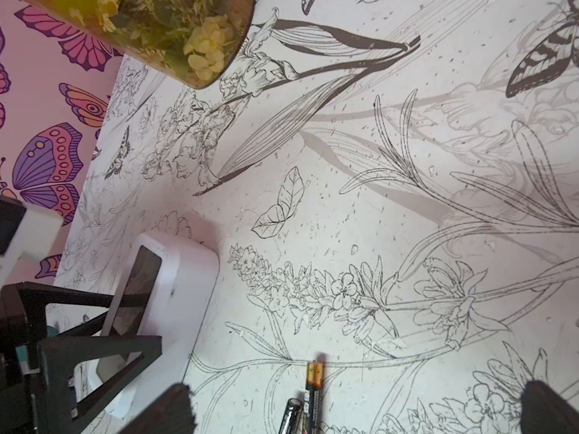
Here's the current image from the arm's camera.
(1) i need the depth for point x=500, y=266
Report lengths in millimeters. Don't use digits.
Solution: One hundred fifty-four millimetres.
(2) What's the straight distance from point x=53, y=398 over to point x=500, y=266 in millimeters? Don't use digits.
Solution: Two hundred seventy-two millimetres.
(3) Does the gap between the lens and point x=267, y=79 exceed 200 millimetres?
Solution: Yes.
